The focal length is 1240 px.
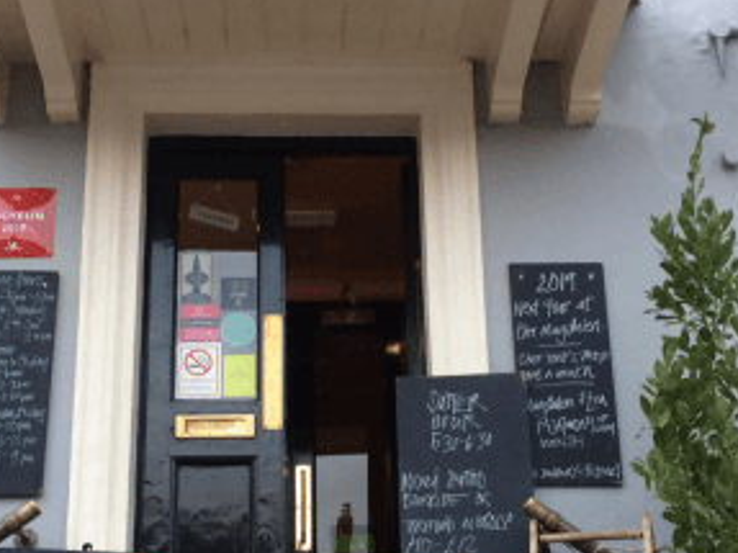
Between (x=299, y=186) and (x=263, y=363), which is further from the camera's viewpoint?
(x=299, y=186)

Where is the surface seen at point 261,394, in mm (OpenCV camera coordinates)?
(-395, 433, 4510)

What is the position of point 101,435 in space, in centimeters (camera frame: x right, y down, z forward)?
(-90, 54, 414)

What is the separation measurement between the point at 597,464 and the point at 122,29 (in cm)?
228

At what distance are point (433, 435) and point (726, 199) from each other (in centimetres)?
145

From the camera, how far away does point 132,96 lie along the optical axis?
182 inches

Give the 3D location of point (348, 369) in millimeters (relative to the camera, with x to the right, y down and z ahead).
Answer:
(-111, 497, 6647)

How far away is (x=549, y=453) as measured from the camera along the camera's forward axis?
13.8 ft

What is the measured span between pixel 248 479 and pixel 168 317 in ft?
2.23

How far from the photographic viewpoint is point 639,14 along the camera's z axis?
4896 mm

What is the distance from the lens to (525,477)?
13.4 feet

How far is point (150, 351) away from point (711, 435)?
2.01 m

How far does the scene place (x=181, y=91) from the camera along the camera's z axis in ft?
15.3

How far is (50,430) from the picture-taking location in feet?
13.6

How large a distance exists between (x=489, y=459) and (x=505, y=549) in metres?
0.30

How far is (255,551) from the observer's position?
4329 millimetres

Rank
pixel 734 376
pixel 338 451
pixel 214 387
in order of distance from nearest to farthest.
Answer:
1. pixel 734 376
2. pixel 214 387
3. pixel 338 451

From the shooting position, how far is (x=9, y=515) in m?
3.87

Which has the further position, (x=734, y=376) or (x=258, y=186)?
(x=258, y=186)

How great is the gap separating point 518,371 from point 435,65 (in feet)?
4.03

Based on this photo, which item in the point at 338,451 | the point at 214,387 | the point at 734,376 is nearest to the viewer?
the point at 734,376

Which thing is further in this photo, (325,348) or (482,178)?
(325,348)

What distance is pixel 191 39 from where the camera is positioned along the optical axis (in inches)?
180
